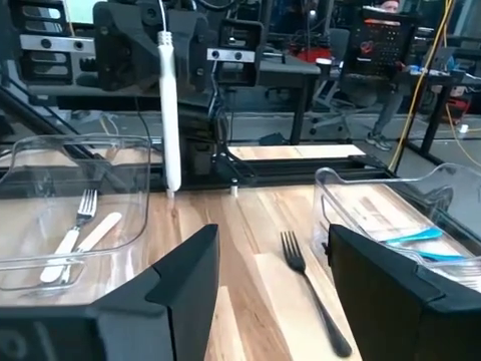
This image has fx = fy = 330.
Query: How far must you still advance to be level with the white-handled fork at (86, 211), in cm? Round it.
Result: 33 centimetres
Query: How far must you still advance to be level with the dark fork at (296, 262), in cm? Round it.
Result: 26 centimetres
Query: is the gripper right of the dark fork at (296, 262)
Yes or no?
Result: no
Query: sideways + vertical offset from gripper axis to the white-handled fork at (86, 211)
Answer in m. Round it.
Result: left by 0.25 metres, down by 0.15 metres
